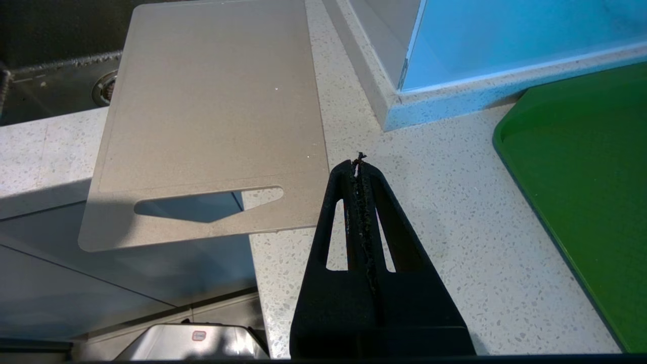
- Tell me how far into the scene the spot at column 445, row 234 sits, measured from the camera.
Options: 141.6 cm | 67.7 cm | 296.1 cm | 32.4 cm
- 32.4 cm
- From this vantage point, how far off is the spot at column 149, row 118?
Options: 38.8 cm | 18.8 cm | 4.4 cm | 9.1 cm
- 38.8 cm
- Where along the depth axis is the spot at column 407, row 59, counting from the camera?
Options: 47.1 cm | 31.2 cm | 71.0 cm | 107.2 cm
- 31.2 cm
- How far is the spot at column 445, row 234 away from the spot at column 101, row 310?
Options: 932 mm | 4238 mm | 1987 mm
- 932 mm
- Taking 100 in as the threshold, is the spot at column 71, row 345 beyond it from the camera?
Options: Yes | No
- No
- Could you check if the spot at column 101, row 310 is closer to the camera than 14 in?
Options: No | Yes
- No
